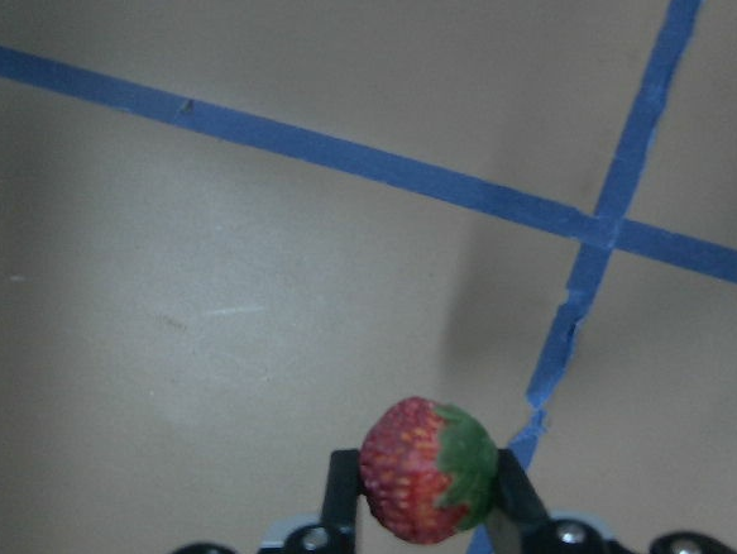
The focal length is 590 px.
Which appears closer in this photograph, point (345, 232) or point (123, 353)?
point (345, 232)

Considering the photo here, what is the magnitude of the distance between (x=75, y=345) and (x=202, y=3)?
0.127m

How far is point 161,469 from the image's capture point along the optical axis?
0.222 metres

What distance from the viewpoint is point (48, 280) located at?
0.210 meters

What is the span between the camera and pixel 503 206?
7.21 inches

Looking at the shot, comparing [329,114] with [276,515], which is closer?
[329,114]

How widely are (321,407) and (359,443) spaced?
19mm

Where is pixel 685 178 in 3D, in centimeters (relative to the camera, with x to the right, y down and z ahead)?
(9.5, -2.9, 17.4)

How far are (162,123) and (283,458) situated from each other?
0.123 metres

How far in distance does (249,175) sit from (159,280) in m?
0.049

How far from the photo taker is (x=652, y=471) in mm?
197

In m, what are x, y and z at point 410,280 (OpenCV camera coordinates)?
(0.014, 0.001, 0.192)

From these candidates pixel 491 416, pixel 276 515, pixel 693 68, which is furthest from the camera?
pixel 276 515

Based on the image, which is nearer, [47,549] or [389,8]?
[389,8]

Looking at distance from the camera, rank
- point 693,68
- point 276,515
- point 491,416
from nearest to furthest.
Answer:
point 693,68 → point 491,416 → point 276,515

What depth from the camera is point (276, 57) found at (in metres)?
0.182

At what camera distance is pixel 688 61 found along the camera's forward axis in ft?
0.549

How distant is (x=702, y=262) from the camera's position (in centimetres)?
17.9

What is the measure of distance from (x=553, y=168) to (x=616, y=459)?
0.330 feet

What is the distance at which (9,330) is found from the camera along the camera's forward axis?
21.7cm

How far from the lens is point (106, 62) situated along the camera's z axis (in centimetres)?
19.0

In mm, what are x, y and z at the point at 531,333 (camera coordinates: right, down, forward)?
(53, 18, 191)

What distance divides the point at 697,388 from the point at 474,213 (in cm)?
9.2
